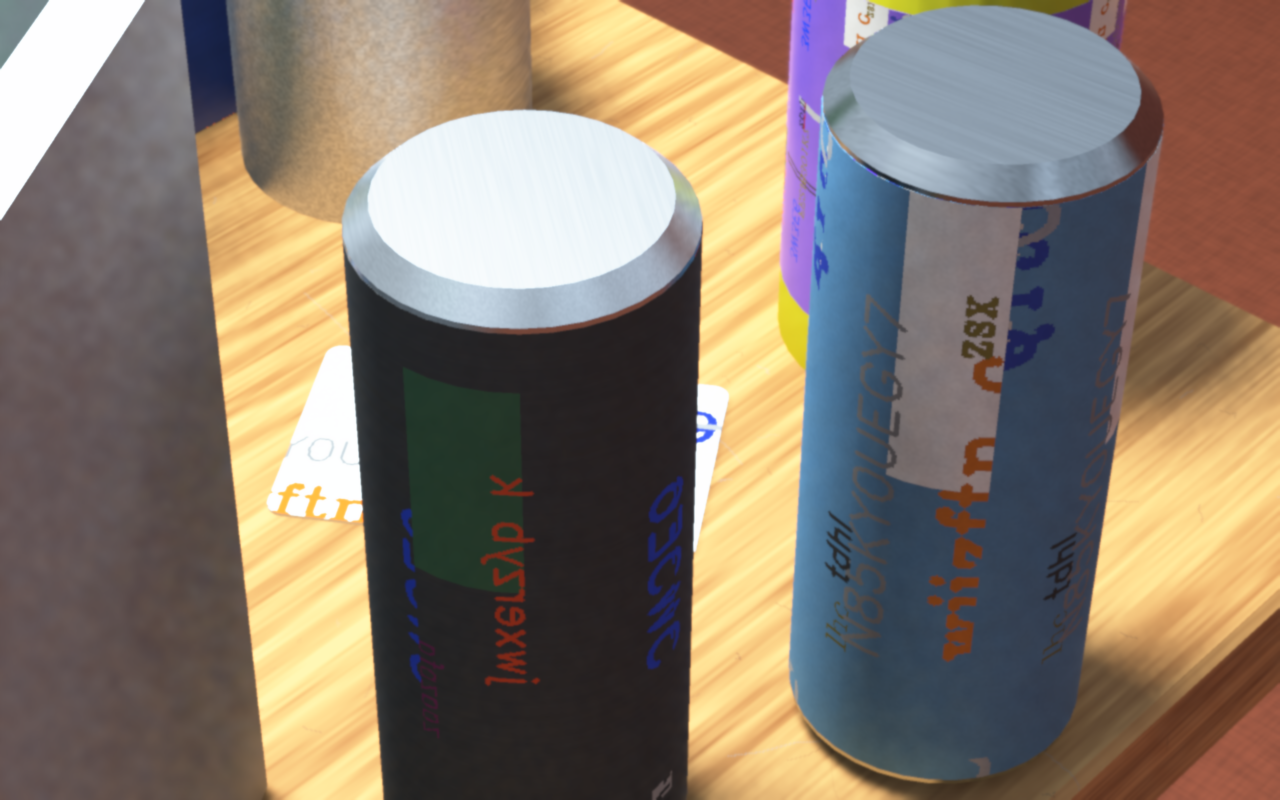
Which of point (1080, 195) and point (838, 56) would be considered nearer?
point (1080, 195)

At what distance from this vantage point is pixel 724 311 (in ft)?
2.00

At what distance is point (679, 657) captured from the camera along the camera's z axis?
1.493ft

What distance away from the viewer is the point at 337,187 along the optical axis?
626mm

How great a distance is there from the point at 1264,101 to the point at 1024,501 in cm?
145.6

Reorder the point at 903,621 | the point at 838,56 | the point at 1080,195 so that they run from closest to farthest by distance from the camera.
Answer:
the point at 1080,195, the point at 903,621, the point at 838,56

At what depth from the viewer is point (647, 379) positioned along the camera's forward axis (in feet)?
1.34

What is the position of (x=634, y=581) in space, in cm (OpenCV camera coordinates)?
(-0.1, 2.8, 43.1)

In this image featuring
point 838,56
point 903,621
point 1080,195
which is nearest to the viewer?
point 1080,195

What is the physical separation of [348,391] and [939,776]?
0.525ft

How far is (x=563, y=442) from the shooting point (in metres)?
0.41

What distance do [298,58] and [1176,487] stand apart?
20.8 centimetres

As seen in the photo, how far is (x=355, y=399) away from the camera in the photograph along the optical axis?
42.6 cm

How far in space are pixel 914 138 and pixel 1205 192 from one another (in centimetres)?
138.9

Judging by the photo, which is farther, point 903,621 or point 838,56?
point 838,56

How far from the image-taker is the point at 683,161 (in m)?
0.65

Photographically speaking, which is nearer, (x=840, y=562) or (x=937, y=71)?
(x=937, y=71)

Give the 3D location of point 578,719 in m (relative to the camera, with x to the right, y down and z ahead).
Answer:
(-0.010, 0.051, 0.443)

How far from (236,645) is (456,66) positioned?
184mm

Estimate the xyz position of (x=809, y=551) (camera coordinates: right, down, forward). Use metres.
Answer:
(0.029, 0.026, 0.485)

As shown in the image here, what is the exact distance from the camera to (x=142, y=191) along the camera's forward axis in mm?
392

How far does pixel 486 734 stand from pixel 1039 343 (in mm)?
107

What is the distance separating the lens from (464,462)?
409 millimetres
